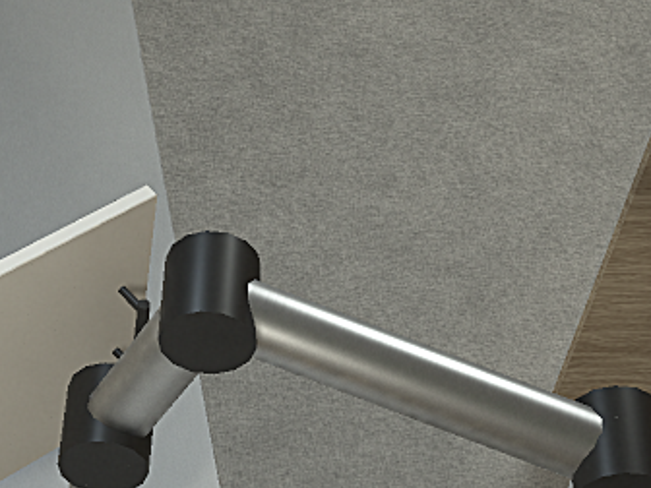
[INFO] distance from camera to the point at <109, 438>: 1.44 meters
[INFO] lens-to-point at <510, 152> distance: 2.95 meters
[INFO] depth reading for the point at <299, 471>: 2.48 meters
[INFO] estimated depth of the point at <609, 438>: 1.35 meters
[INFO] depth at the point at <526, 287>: 2.76 meters
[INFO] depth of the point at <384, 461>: 2.51 meters
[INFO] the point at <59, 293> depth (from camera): 1.53 meters
